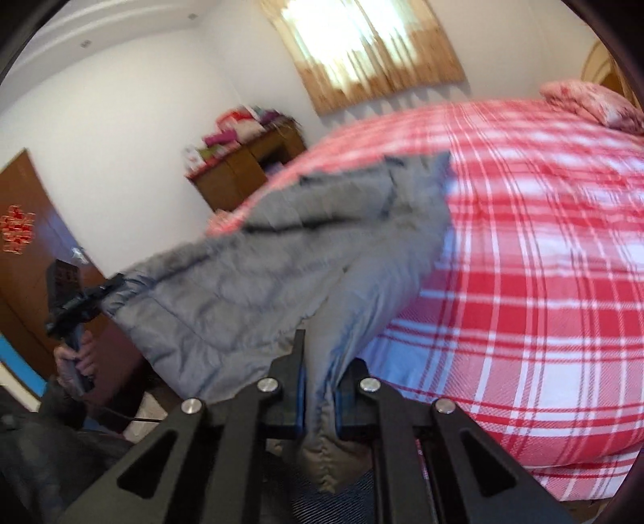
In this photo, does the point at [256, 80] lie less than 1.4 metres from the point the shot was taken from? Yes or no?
no
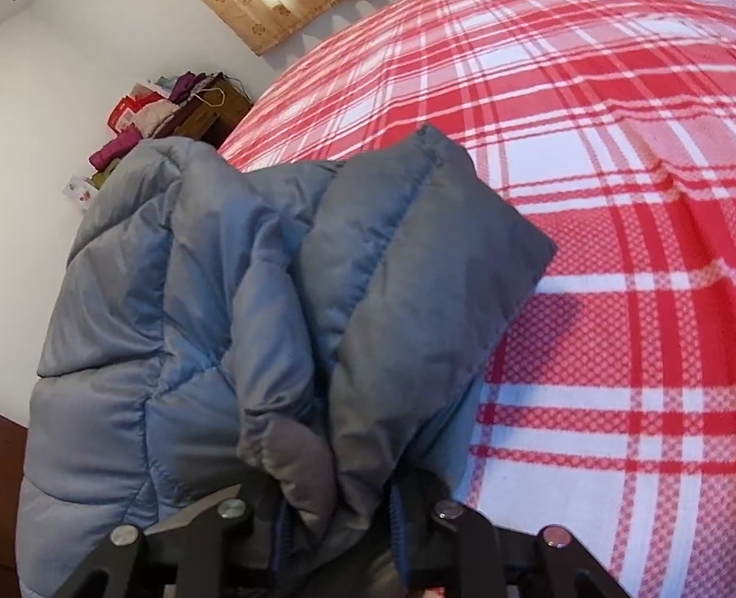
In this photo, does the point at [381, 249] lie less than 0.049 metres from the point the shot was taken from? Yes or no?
no
